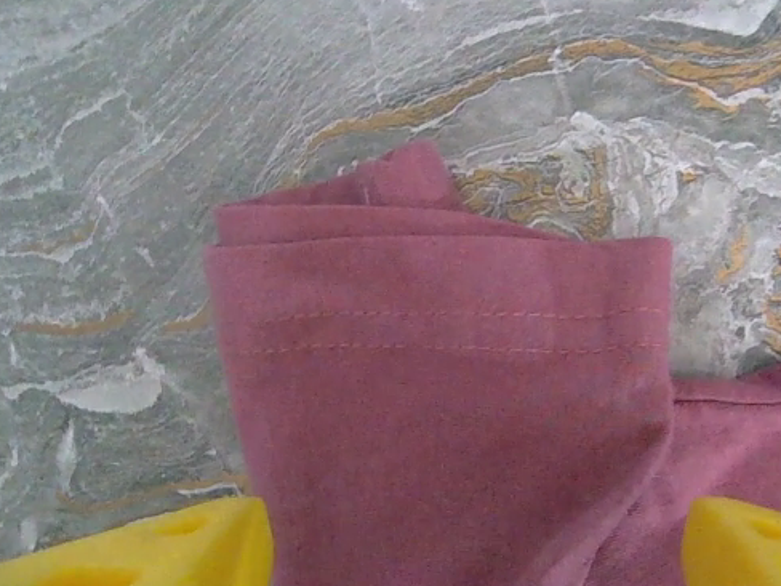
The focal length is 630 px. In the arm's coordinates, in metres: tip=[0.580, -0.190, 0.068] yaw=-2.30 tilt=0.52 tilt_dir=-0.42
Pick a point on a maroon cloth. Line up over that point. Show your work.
Maroon cloth: pixel (479, 452)
Where the gripper would land: (503, 482)
Gap right in the image ≈ -0.005 m
Gap up in the image ≈ 0.005 m
Image right, in the arm's axes = (cos(yaw), sin(yaw)) = (cos(-2.30), sin(-2.30)) = (-0.666, -0.746)
Image up, in the arm's axes = (-sin(yaw), cos(yaw)) = (0.746, -0.666)
Move = gap right × image right + gap up × image up = -0.005 × (-0.666, -0.746) + 0.005 × (0.746, -0.666) = (0.007, 0.000) m
Target = tip + move = (0.580, -0.190) + (0.007, 0.000) = (0.587, -0.190) m
Length of the move = √(0.007² + 0.000²) = 0.007 m
Lined up already (within 0.02 m)? 0.007 < 0.02, so yes
